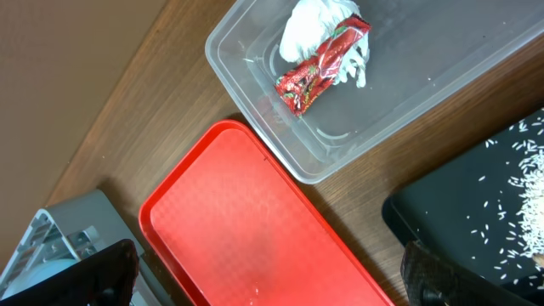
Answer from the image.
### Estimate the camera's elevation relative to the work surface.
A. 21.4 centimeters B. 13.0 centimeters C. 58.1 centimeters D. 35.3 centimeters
D

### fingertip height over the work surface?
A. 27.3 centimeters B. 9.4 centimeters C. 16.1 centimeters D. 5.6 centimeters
A

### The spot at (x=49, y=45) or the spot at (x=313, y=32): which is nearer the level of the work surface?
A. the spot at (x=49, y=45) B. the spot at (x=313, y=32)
B

